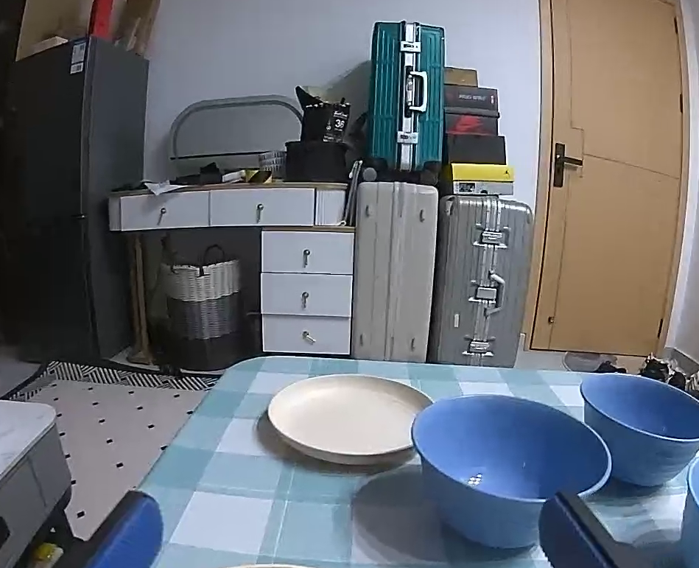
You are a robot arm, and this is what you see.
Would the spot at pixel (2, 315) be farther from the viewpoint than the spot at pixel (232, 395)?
yes
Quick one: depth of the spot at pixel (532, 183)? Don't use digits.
two hundred three centimetres
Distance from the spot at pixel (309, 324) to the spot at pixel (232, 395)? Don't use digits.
one hundred fourteen centimetres
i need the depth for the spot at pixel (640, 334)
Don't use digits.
two hundred sixteen centimetres
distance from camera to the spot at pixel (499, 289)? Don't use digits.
one hundred sixty-two centimetres
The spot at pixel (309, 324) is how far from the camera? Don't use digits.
one hundred seventy-one centimetres
